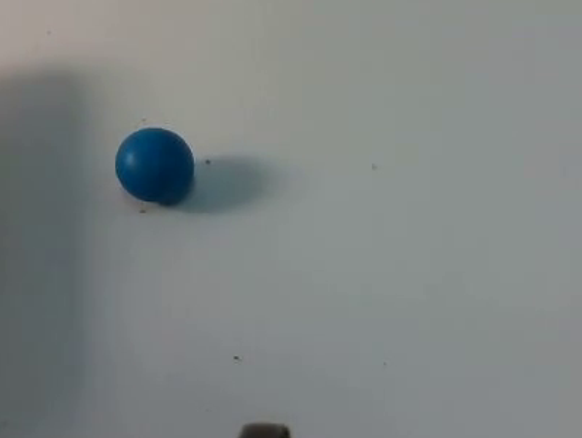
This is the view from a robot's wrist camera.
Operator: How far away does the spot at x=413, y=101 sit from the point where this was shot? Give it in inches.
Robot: about 21.2 in
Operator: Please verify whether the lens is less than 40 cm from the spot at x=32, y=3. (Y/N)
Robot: N
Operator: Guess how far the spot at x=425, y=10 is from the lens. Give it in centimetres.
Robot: about 59.1 cm
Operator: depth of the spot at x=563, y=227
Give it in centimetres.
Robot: about 46.1 cm
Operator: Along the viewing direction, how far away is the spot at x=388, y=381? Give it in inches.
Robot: about 16.5 in
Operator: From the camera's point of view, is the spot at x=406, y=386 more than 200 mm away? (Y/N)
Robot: Y
